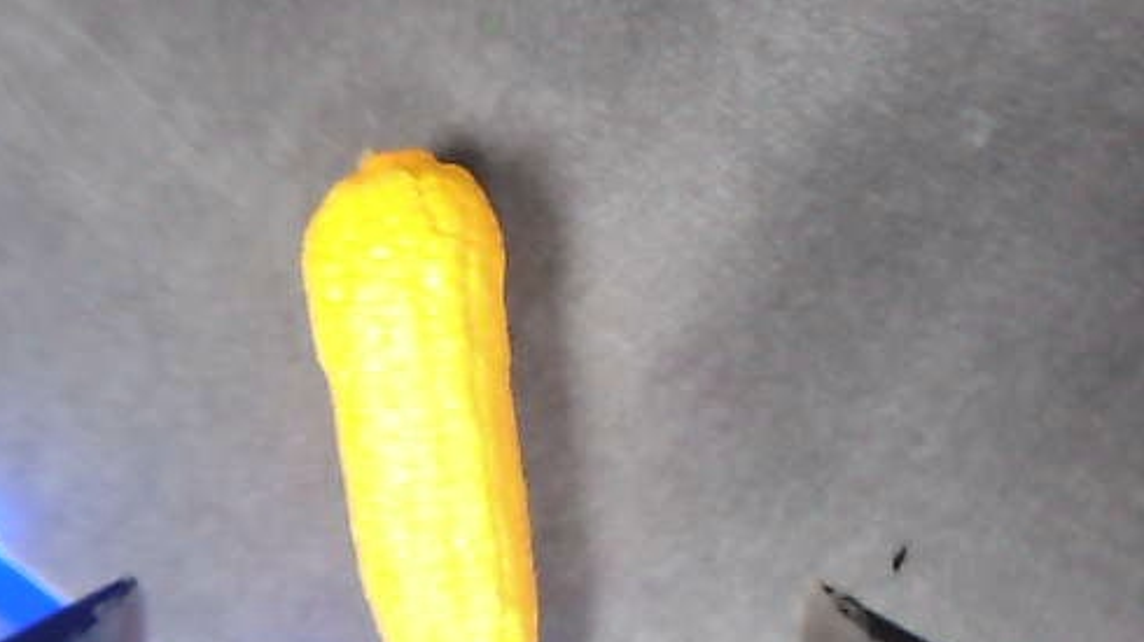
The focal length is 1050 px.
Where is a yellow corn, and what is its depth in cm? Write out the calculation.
Position in the image: (405, 250)
Edge pixels: (343, 466), (517, 449)
Size in pixels = √((517 − 343)² + (466 − 449)²) = 175 px
Actual size ≈ 3.8 cm
Distance = focal length × actual size ÷ size in pixels = 1050 × 3.8 ÷ 175 = 22.8 cm
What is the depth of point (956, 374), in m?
0.236
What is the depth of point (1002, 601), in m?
0.238
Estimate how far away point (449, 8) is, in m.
0.250
